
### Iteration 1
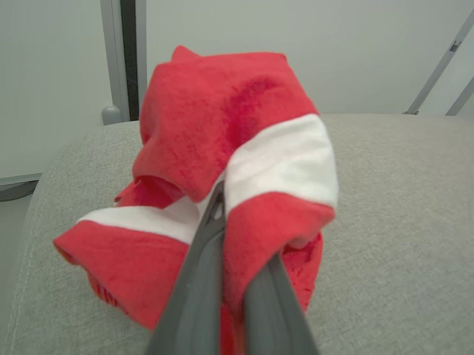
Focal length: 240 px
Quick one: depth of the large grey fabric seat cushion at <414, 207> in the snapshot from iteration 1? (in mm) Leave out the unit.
231
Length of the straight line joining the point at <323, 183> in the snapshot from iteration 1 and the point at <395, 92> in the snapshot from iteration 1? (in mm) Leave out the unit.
1061

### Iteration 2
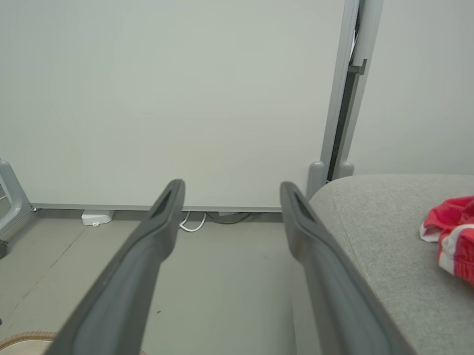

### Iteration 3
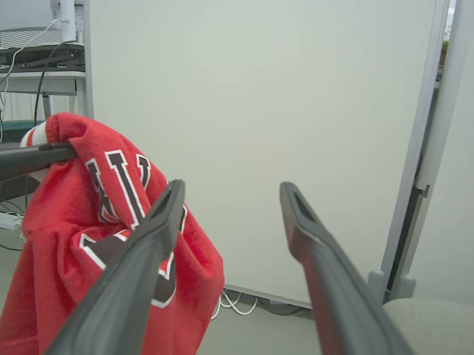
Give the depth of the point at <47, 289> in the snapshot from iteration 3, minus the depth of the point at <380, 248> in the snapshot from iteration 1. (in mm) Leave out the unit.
-69

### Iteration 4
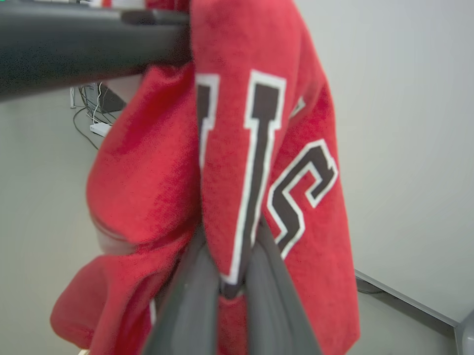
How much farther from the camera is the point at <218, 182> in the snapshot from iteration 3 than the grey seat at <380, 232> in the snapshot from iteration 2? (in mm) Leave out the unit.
471
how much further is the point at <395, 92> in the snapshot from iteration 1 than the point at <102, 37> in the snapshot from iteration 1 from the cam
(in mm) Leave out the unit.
474
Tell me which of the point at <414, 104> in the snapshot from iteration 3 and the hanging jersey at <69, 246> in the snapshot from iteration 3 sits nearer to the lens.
hanging jersey at <69, 246> in the snapshot from iteration 3
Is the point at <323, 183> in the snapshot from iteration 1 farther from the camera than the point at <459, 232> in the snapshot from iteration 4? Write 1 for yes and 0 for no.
0
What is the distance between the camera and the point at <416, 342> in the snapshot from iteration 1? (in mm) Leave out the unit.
139
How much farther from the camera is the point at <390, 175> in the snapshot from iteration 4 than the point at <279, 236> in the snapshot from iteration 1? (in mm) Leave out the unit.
486
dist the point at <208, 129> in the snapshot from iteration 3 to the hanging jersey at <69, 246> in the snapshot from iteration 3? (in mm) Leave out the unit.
615
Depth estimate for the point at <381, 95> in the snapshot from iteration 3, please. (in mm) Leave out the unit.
582
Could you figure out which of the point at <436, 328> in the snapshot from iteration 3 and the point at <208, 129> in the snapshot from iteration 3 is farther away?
point at <208, 129> in the snapshot from iteration 3
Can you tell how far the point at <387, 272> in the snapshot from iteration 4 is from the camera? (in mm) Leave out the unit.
638
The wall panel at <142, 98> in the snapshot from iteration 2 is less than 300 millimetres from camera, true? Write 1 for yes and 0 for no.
0
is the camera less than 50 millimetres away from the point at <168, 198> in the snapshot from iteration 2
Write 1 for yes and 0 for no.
0
